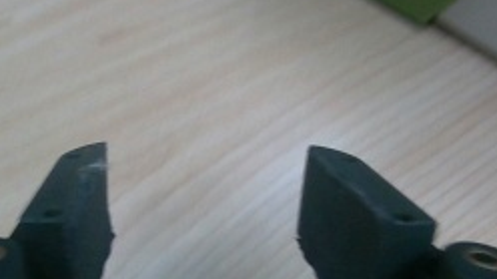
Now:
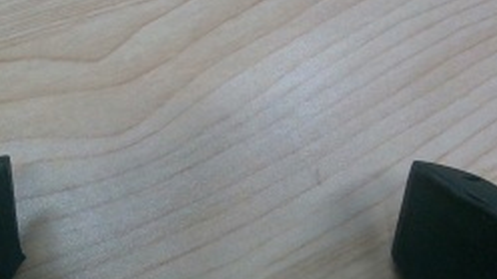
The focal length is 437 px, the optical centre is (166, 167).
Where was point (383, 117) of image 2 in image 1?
[268, 277]
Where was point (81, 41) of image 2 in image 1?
hidden
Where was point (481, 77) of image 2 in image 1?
hidden
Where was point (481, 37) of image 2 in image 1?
hidden
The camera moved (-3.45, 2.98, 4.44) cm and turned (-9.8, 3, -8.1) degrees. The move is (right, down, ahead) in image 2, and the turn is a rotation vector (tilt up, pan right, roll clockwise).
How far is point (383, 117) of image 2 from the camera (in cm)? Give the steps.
In image 1: (268, 277)
Lens distortion: small
Corrected for the turn = (268, 277) rotated by (9.8, -3, 8.1) degrees = (231, 211)
Parallax in x = 231 − 383 = -152 px
Pixels from centre = 231 − 166 = 65 px
Depth = (focal length × move right − pixels from centre × move ahead) / parallax = (437 × (-3.45) − 65 × 4.44) / (-152) = (-1507.65 − 288.6) / (-152) = -1796.25 / (-152) = 11.8 cm
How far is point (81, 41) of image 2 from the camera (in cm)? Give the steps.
In image 1: hidden, so can't triangulate
Depth by eye ≈ 12.8 cm
